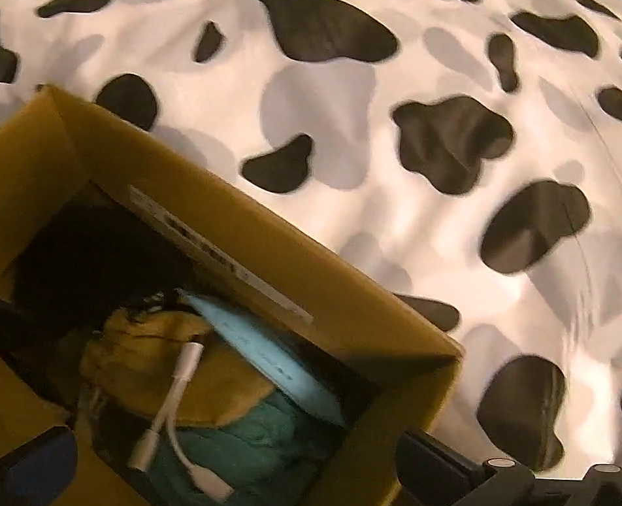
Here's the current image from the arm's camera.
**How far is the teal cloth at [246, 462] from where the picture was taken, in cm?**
Around 23 cm

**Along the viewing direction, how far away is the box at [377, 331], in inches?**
Around 9 in

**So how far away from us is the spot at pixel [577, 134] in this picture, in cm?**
Around 28 cm

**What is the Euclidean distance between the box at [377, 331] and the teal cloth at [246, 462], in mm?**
Around 92 mm

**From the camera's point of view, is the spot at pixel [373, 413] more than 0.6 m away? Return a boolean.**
False

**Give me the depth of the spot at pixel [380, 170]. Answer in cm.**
Around 26 cm

